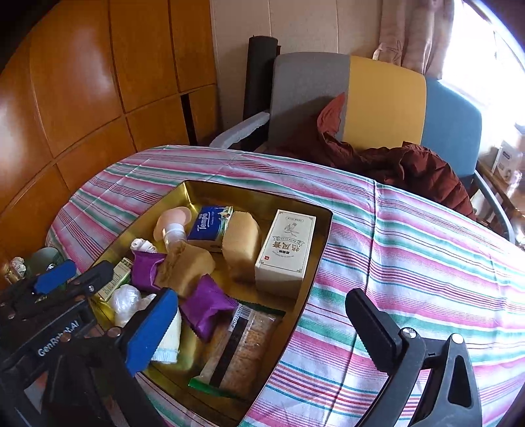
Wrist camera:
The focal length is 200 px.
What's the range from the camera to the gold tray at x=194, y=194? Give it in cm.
37.1 cm
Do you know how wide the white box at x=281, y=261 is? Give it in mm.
50 mm
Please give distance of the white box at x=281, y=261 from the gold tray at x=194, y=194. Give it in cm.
24.5 cm
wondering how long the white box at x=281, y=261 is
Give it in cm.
10.5 cm
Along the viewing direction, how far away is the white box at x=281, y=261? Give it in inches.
8.1 in
